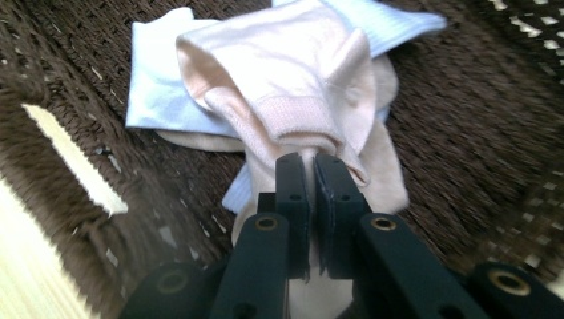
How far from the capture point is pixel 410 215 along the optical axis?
19.1 cm

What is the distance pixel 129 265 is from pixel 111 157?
0.238ft

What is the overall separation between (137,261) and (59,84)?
0.120 m

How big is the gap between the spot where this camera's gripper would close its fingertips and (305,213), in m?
0.033

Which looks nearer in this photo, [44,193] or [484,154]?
[44,193]

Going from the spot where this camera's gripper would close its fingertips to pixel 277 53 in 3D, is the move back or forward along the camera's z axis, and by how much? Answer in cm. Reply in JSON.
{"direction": "forward", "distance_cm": 3.8}

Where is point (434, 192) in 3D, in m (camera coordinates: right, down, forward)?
(0.102, 0.021, 0.191)

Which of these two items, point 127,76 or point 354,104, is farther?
point 127,76

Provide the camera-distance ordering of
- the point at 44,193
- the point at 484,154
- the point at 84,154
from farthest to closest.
1. the point at 484,154
2. the point at 84,154
3. the point at 44,193

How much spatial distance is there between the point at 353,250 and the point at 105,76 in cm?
23.0

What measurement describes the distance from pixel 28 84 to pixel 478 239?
27.2cm

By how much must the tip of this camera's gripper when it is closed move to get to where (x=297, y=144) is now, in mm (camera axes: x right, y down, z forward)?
(-2, -15, 9)

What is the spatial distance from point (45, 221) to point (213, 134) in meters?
0.111

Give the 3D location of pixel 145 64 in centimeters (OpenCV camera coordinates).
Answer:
(-9.2, -6.5, 19.6)

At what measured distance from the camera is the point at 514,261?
14.1 centimetres

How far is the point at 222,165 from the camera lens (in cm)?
20.5

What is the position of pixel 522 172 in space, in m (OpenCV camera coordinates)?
(0.156, 0.008, 0.186)

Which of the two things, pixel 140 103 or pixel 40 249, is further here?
pixel 40 249

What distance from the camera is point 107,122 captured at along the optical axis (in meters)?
0.171

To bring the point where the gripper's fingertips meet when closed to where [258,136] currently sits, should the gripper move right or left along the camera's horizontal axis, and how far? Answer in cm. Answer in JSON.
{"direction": "left", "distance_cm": 1.9}

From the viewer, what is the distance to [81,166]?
0.148 meters

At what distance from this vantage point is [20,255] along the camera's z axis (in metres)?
0.221

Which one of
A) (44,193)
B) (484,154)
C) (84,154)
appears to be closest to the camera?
(44,193)

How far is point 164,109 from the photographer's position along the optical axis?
0.192 m

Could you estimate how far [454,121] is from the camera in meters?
0.194

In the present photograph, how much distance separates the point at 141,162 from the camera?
0.177m

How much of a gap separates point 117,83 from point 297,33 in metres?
0.147
